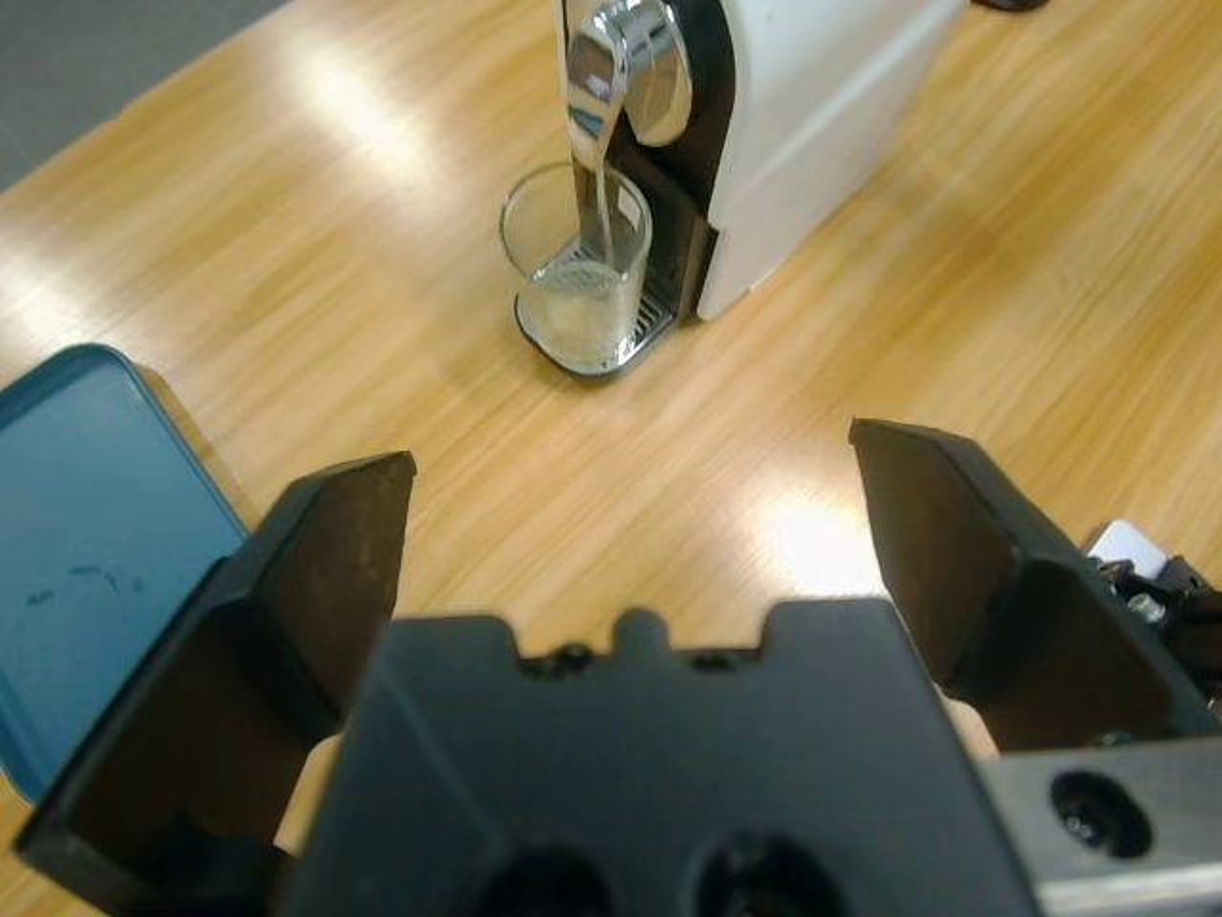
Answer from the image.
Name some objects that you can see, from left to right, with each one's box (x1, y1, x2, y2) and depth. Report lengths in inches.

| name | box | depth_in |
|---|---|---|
| blue tray | [0, 346, 246, 800] | 12.8 |
| clear glass cup | [500, 162, 653, 373] | 13.5 |
| white coffee machine | [558, 0, 966, 365] | 8.4 |

